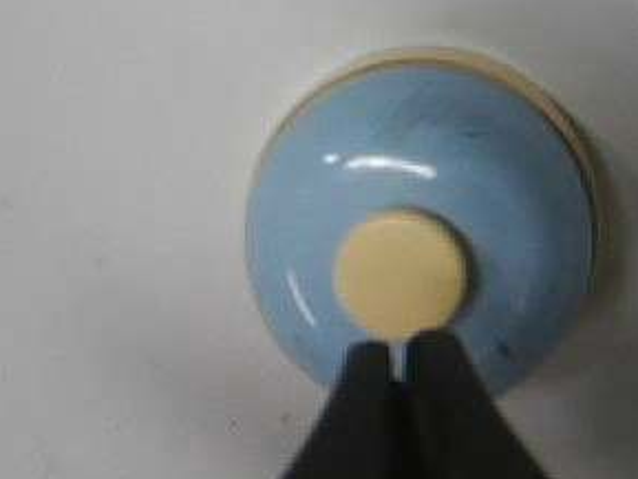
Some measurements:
How far into the scene is the surface at <491, 49>, counting from the camera? Tell me briefly. Approximately 196 mm.
What's the camera depth reading for the surface at <111, 184>? Answer in a sentence. The camera is 213 mm from the surface at <111, 184>.
The surface at <113, 341> is how far from the camera? Answer in a sentence. I'd estimate 220 mm.
Find the distance between the surface at <129, 422> and the camera. Answer in a sentence. I'd estimate 223 mm.
Is the surface at <628, 435> nearer than 290 mm to the camera or not? Yes or no? Yes
What's the depth to the surface at <422, 23>? Tell me briefly. 197 mm, roughly.
Along the viewing direction, how far away is the surface at <47, 460>? Tell me briefly. Roughly 228 mm.
